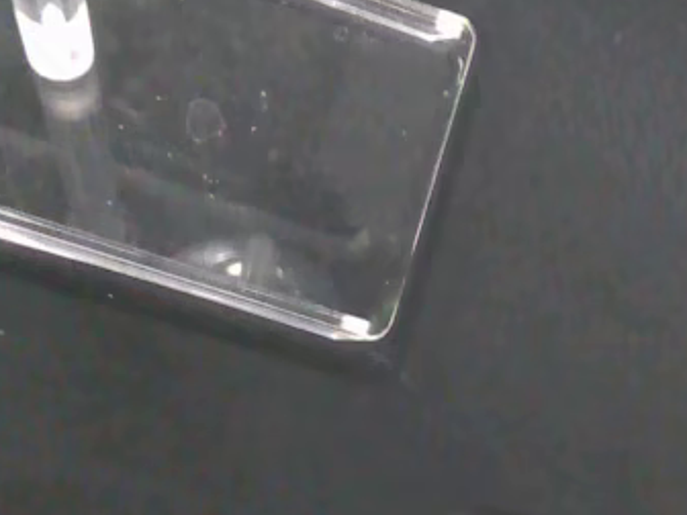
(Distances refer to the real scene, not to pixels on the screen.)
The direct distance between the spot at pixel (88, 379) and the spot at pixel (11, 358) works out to 0.7 in.
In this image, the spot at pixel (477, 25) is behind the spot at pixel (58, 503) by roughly 2.1 in.
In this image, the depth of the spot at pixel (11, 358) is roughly 12.3 in.
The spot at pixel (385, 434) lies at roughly 12.4 in from the camera.
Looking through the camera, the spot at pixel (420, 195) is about 13.2 in away.
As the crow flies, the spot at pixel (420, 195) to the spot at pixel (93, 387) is 3.8 in.
